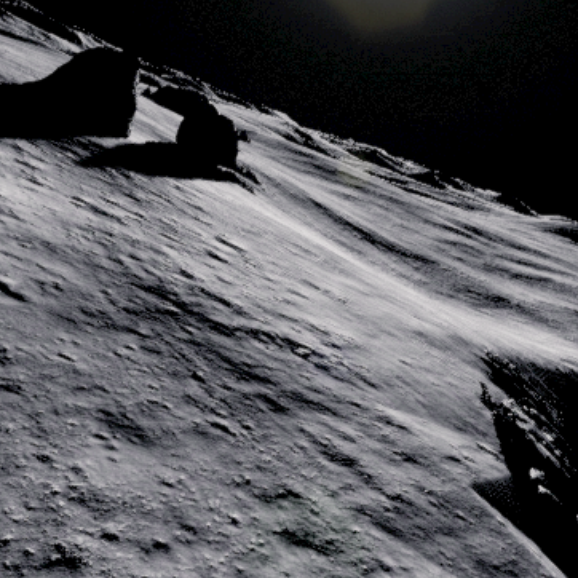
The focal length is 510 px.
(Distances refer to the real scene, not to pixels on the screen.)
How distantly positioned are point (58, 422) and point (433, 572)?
25.1ft

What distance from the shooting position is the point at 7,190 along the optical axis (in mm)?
20277

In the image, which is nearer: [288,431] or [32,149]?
[288,431]

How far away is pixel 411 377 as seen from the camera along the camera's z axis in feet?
60.9

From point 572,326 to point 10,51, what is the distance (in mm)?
82096

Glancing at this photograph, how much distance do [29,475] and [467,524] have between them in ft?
29.3

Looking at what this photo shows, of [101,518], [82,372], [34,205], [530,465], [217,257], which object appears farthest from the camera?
[217,257]

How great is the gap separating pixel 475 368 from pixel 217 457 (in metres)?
18.6

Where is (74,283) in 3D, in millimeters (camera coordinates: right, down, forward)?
(-6059, -218, 15482)

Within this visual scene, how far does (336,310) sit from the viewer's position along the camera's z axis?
2237 centimetres

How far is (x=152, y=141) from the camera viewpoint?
48.3m

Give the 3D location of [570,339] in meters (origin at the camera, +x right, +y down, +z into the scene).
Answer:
(37.48, 6.66, 64.59)

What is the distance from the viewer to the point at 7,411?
10.1 m

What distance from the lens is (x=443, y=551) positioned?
1061cm

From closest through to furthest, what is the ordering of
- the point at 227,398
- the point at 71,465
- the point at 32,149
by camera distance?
1. the point at 71,465
2. the point at 227,398
3. the point at 32,149

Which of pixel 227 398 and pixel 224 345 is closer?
pixel 227 398

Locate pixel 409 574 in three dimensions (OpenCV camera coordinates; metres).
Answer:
(2.27, 5.22, 9.62)

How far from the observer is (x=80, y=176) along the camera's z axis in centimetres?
2632

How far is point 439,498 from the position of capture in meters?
12.1

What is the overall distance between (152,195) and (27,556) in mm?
22499

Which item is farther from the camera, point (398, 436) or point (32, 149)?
point (32, 149)

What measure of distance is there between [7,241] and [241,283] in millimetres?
7944

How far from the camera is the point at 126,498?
30.2 ft
